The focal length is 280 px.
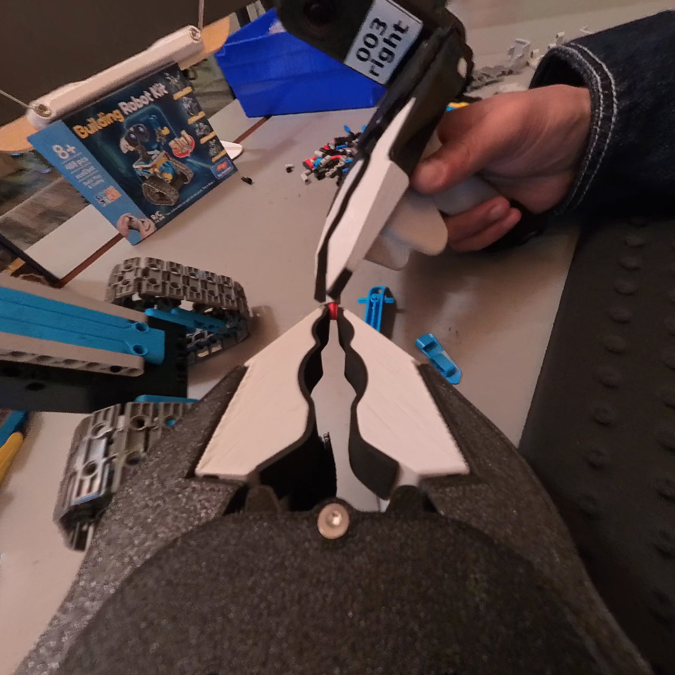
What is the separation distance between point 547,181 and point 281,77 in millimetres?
476

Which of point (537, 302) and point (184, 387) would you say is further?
point (537, 302)

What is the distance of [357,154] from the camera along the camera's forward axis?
0.198 m

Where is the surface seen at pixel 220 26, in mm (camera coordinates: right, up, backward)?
(-149, 397, -361)

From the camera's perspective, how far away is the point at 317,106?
0.472m

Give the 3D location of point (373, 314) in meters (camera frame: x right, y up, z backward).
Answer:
(0.027, 0.017, -0.212)

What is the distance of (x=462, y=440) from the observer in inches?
2.78

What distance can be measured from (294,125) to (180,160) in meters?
0.205

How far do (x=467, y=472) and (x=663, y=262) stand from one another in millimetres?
214

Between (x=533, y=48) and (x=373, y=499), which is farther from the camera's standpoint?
(x=533, y=48)

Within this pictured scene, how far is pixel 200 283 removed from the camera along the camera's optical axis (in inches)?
8.09

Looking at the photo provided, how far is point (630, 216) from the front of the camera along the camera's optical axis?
7.72 inches

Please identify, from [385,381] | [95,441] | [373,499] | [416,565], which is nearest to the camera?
[416,565]

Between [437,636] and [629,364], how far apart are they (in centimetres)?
17.5

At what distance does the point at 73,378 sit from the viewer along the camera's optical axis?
12.8 centimetres

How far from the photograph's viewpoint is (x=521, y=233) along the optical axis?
214 millimetres

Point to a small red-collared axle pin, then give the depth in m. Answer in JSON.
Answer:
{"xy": [332, 310], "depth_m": 0.137}

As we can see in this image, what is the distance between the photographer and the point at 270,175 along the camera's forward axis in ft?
1.293
